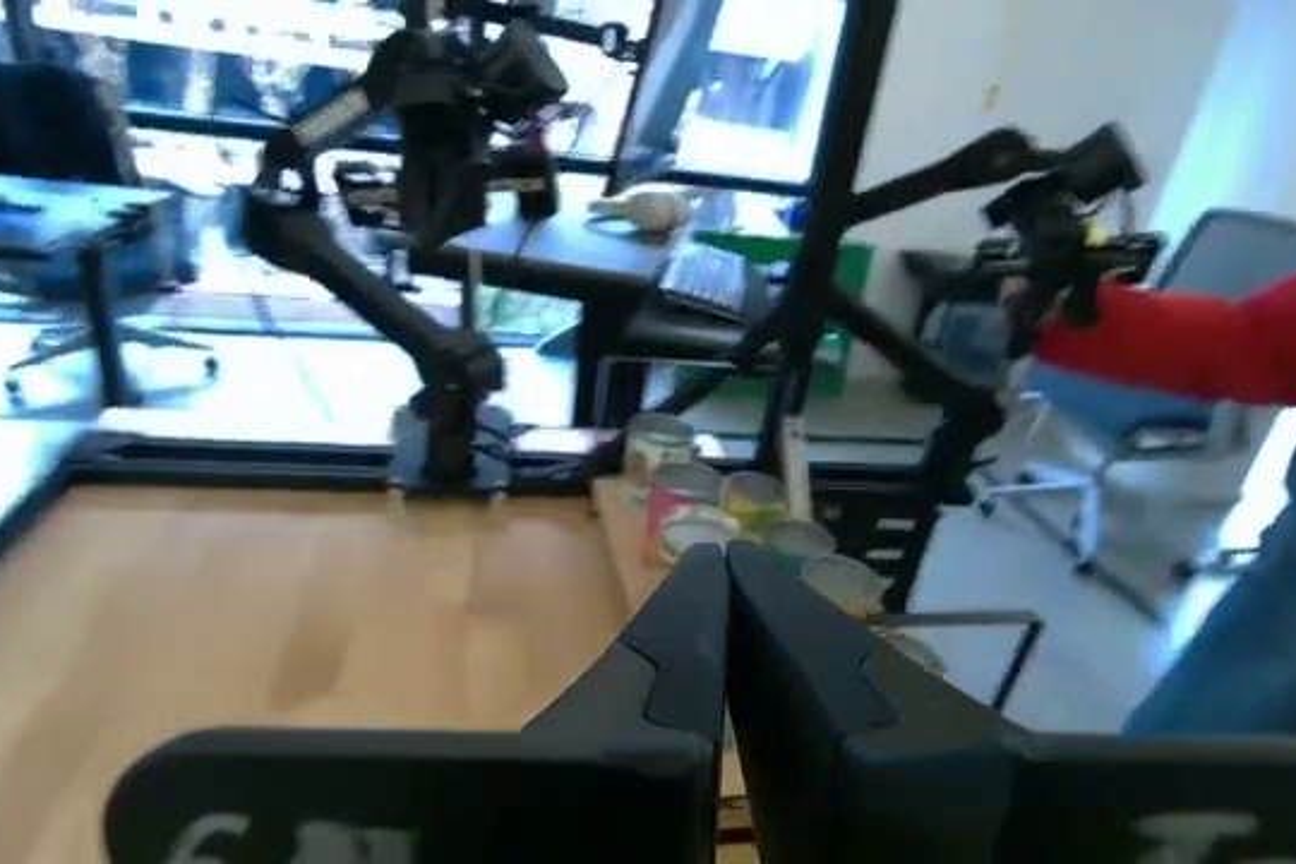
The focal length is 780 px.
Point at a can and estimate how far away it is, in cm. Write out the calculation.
Location: (661, 435)
Endpoints: (624, 470), (683, 422)
Size in the image = √((683 - 624)² + (470 - 422)²) = 76 px
True size ≈ 7.5 cm
Distance = focal length · true size / size in the image = 780 · 7.5 / 76 = 77.0 cm
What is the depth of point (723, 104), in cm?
309.5
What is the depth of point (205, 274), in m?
2.983
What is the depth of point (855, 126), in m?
0.710
